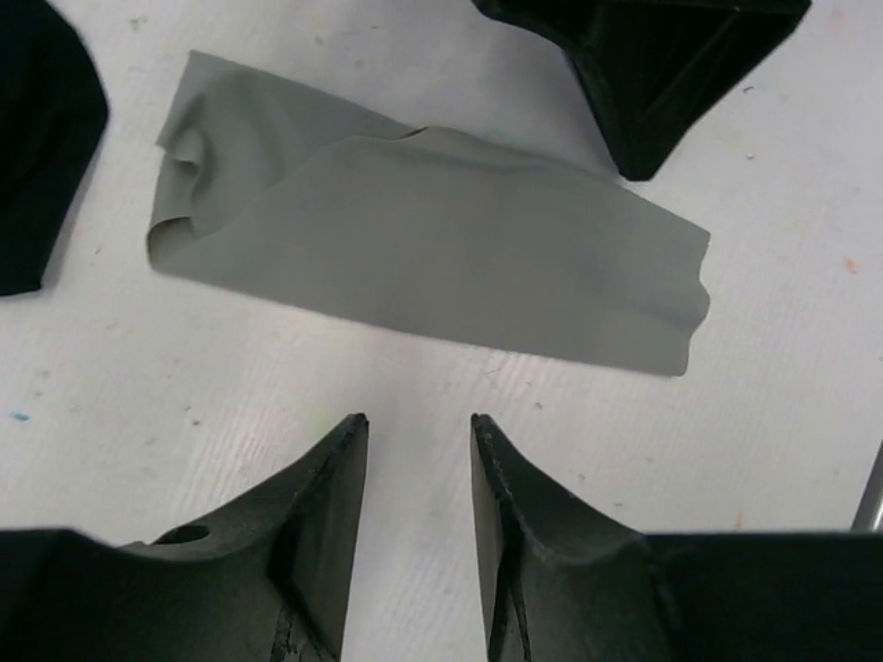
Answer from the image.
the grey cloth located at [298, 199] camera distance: 21.7 centimeters
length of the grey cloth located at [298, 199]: 23.6 centimeters
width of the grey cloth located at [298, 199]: 8.7 centimeters
